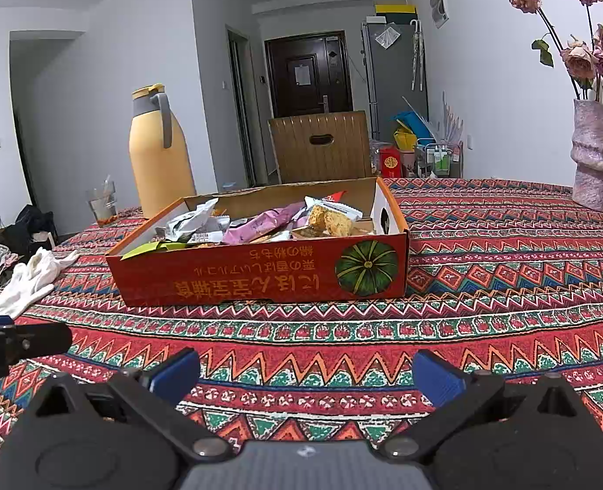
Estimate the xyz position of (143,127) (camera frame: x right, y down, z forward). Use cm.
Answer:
(-35.1, -27.0, 63.4)

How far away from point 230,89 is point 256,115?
85.8 cm

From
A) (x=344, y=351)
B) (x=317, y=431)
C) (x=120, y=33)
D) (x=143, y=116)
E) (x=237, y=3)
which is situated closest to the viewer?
(x=317, y=431)

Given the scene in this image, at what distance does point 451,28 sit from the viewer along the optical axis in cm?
162.7

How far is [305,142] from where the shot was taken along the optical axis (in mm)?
1250

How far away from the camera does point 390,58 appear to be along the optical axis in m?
2.619

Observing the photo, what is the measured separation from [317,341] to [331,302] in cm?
6.0

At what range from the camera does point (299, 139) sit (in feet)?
4.094

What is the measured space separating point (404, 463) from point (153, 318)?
13.14 inches

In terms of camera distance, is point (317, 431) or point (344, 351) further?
point (344, 351)

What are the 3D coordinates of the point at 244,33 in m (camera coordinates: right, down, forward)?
(-0.741, -2.783, 3.564)

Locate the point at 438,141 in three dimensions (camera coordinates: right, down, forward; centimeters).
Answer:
(109.1, -85.4, 237.7)

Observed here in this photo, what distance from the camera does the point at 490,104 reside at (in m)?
1.331

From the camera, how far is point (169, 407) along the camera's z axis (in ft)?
0.216

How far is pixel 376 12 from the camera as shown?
2560mm

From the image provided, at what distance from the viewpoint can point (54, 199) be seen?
10.625ft

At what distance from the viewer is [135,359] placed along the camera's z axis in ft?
0.864

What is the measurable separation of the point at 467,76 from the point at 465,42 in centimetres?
21.6

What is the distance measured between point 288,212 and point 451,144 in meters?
2.045

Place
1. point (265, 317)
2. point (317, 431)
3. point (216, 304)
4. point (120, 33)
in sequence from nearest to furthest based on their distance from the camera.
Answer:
point (317, 431) < point (265, 317) < point (216, 304) < point (120, 33)

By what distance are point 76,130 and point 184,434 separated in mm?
3957

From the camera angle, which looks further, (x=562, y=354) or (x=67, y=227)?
(x=67, y=227)

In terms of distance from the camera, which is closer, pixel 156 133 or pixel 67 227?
pixel 156 133
